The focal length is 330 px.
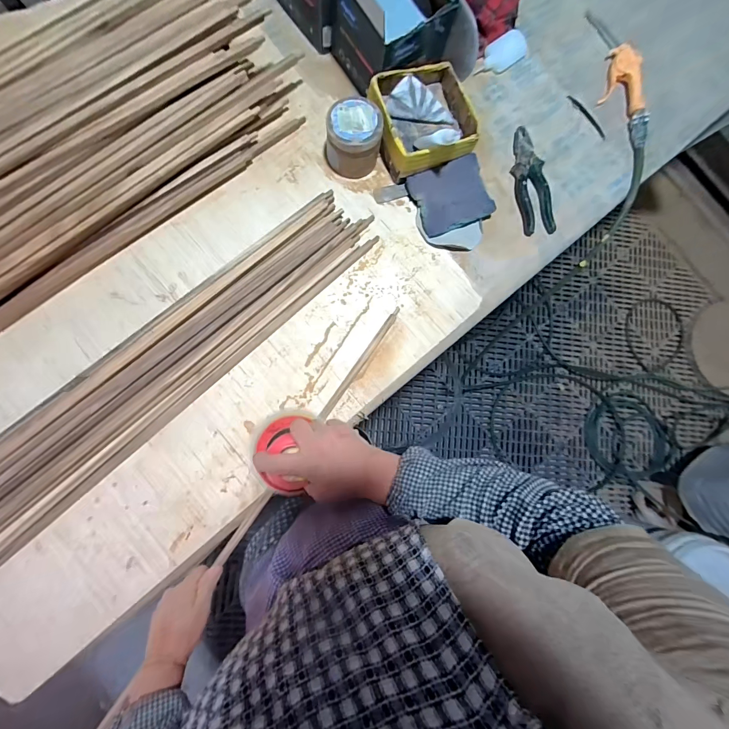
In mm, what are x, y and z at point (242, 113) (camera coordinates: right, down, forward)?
(-182, -373, 498)

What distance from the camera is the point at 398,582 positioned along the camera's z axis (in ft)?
0.677

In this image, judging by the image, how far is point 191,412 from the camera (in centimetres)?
47.4

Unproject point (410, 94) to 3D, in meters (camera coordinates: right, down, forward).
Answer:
(0.070, -0.409, 0.507)

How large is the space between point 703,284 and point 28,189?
1897 mm

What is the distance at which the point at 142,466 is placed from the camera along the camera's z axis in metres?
0.461

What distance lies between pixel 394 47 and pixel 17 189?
53.0 cm

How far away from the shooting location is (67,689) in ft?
3.365

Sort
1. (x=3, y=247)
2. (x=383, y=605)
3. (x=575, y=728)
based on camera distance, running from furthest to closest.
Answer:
(x=3, y=247), (x=383, y=605), (x=575, y=728)

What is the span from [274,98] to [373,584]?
2.167 feet

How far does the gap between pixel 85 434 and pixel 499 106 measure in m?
0.842

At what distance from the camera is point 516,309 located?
128.0 cm

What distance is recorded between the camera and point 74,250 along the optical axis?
461 mm

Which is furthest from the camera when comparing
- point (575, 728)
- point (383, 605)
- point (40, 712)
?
point (40, 712)

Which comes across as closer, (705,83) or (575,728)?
(575,728)

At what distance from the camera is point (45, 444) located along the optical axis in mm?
436

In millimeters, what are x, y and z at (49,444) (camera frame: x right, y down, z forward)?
(-411, 104, 437)

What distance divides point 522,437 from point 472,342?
1.314 ft

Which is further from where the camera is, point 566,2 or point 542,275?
point 542,275

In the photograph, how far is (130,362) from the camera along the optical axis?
0.459 meters

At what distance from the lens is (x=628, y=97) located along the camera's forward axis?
1.984 feet

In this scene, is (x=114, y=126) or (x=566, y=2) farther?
(x=566, y=2)

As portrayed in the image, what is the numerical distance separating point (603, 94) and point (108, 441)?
0.989 metres
